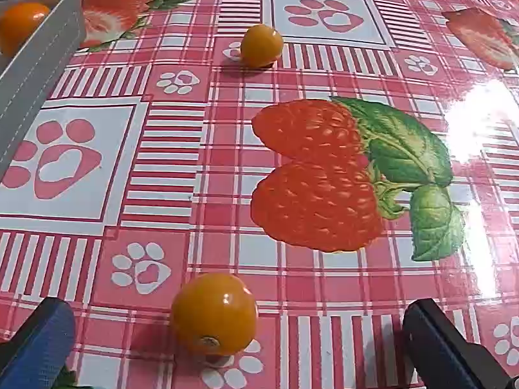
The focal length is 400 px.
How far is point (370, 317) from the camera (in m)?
0.115
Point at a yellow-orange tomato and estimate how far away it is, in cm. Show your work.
Position in the image: (214, 307)
Endpoints: (171, 314), (256, 314)
Apparent span = 256 - 171 = 85 px
Physical span ~ 2.2 cm
Depth = focal length * physical span / apparent span = 400 * 2.2 / 85 = 10.4 cm
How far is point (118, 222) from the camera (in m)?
0.135
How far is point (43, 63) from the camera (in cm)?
16.7
